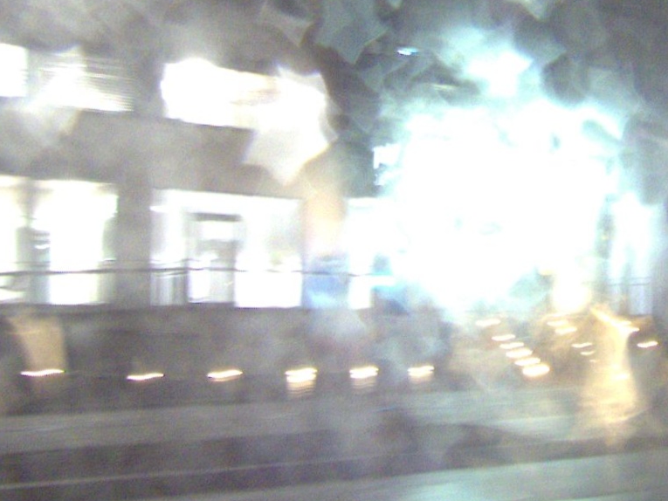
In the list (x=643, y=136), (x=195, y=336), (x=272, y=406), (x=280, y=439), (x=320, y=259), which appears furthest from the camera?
(x=643, y=136)

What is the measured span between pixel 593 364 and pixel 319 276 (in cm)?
777

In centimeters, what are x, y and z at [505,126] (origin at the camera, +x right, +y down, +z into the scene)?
(512, -353, 2535)

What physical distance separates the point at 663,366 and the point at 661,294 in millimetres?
9554

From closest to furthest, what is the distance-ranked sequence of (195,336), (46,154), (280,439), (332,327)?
(280,439)
(195,336)
(332,327)
(46,154)

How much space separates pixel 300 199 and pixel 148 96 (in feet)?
14.3

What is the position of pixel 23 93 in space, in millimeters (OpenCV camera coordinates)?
(-6766, -3284, 20049)

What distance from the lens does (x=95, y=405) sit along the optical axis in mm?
12419

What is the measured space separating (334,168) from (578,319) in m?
7.44

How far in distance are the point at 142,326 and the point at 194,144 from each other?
246 inches

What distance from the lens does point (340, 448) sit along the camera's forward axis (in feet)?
29.5

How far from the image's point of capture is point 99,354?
53.4ft

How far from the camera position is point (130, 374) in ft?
44.6

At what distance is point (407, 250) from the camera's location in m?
20.8

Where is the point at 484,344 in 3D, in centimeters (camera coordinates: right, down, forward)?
(316, 190, 1769)

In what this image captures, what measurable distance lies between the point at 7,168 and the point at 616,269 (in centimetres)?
1799

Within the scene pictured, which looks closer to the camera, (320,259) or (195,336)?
(195,336)

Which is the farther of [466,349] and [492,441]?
[466,349]

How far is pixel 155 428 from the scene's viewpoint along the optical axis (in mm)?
10223

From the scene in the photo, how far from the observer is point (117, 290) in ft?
67.7

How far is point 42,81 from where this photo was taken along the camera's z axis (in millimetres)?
20283

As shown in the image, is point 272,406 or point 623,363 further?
point 623,363

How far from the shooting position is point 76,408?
12.2 m
